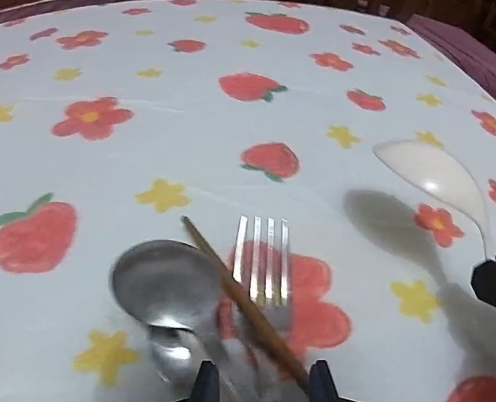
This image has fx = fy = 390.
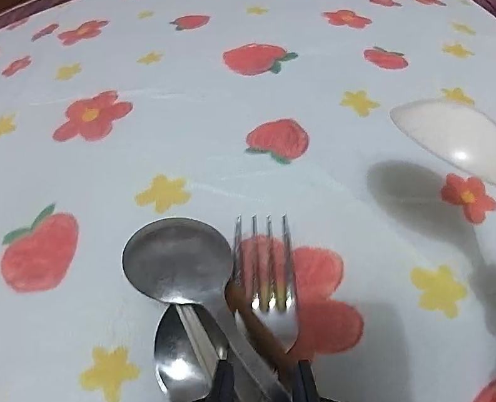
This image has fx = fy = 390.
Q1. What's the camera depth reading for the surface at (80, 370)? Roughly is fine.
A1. 14 cm

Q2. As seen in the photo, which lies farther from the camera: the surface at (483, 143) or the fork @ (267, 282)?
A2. The fork @ (267, 282)

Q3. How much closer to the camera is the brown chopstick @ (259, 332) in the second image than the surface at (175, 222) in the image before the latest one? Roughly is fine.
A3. 5 cm

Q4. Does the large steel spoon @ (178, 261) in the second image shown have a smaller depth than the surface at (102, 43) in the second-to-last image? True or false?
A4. True

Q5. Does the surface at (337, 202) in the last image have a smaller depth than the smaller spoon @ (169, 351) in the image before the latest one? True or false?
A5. False

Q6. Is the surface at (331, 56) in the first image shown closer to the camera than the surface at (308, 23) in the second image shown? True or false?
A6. False

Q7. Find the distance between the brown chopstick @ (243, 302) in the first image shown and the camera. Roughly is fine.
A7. 16 cm

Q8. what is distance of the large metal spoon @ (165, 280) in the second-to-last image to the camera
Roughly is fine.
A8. 15 cm

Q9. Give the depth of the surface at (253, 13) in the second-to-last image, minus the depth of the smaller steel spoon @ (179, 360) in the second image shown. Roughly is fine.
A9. 32 cm

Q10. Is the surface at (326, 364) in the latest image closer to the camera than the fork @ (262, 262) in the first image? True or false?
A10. True

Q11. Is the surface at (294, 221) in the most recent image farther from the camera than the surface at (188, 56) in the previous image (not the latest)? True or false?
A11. False

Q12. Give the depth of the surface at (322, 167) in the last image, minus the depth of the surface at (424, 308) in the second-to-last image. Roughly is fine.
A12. 3 cm

